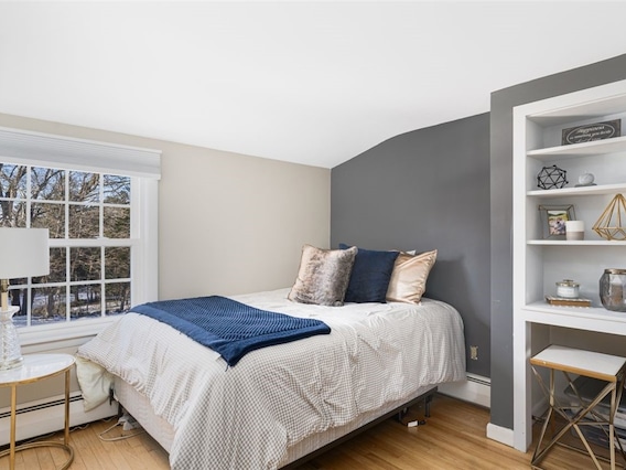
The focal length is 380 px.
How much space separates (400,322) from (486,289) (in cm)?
85

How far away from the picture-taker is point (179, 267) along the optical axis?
3.00 m

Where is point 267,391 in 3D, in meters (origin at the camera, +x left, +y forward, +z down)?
(0.20, 1.64, 0.68)

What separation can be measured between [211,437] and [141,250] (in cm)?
179

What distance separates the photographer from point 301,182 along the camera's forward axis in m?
3.83

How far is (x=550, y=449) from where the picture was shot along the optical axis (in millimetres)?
2170

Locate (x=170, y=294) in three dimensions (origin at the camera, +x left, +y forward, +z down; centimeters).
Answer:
(112, 296, 46)

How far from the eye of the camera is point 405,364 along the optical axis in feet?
7.58

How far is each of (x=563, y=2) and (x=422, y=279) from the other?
72.1 inches

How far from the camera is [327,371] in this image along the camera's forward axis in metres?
1.88

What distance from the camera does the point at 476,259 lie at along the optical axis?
2.85 metres

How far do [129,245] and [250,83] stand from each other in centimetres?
151

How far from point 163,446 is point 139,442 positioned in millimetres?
431

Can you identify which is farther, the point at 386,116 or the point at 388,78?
the point at 386,116

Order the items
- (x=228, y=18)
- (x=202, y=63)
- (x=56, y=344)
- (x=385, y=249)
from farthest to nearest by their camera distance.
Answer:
(x=385, y=249), (x=56, y=344), (x=202, y=63), (x=228, y=18)

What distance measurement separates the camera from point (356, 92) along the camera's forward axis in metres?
2.50

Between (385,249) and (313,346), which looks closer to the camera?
(313,346)

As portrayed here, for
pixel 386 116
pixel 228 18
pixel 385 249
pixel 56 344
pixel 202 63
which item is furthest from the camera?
pixel 385 249

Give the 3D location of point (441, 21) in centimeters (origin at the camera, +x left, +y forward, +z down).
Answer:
(-60, 176, -100)

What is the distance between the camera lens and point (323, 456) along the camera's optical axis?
215cm

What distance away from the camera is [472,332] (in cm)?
287

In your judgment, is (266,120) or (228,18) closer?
(228,18)

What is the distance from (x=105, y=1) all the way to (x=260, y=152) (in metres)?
1.86
